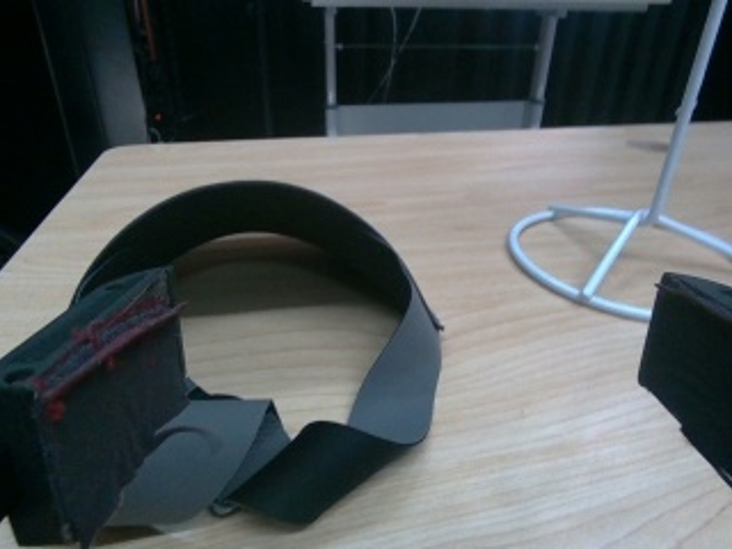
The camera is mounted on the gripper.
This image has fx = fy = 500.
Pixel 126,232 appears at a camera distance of 19 cm.
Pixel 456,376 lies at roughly 21 cm from the camera.
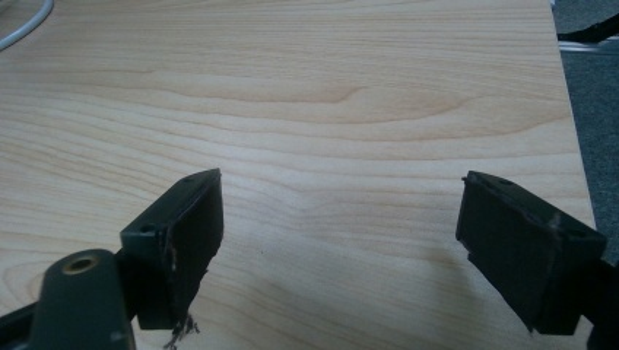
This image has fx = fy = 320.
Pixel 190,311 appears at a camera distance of 11 cm.
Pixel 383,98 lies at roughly 16 cm from the camera.
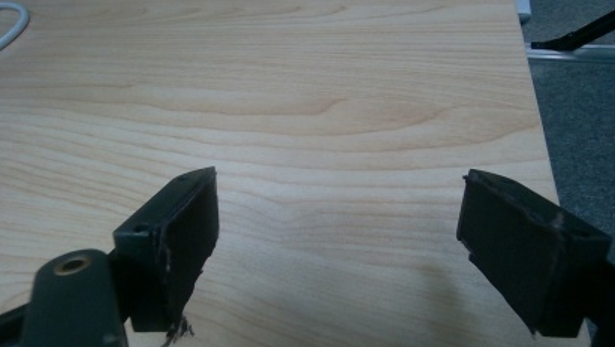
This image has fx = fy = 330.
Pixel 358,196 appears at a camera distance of 13 cm.
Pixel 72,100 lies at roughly 20 cm from the camera.
